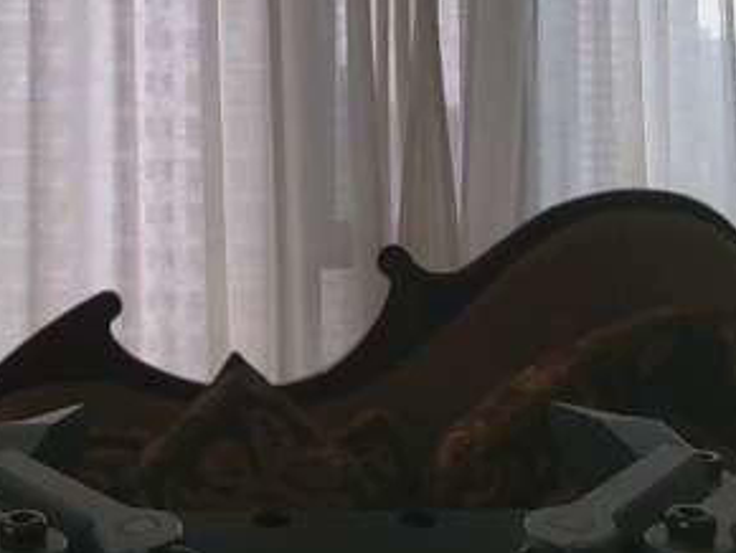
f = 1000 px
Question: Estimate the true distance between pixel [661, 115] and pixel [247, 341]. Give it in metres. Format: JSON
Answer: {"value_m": 1.270}

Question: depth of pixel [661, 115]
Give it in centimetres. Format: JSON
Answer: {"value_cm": 275.0}

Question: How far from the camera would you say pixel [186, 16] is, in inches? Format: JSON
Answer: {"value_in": 94.3}

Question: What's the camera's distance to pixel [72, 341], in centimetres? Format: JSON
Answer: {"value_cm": 180.0}

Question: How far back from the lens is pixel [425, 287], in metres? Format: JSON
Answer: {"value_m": 1.965}

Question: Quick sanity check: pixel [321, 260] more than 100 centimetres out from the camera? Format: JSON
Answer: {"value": true}

